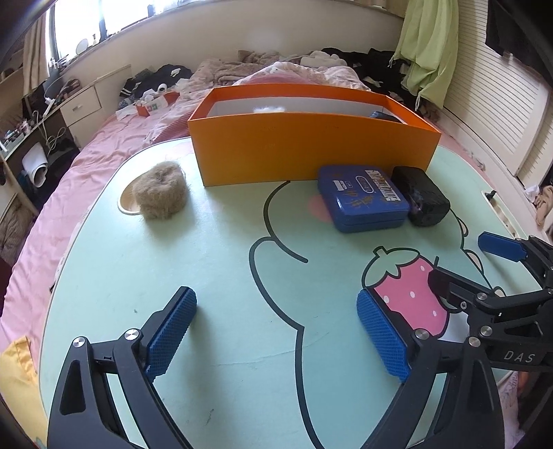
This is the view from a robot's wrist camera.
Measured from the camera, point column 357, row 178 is 16.1 cm away.
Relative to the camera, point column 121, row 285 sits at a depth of 12.0 cm.
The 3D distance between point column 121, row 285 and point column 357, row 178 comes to 20.0 cm.
